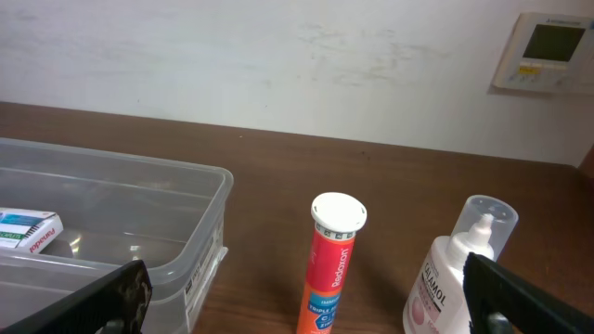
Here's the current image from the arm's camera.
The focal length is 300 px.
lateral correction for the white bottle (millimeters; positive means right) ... 103
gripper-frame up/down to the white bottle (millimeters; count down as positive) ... 118
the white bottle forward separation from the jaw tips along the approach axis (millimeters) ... 82
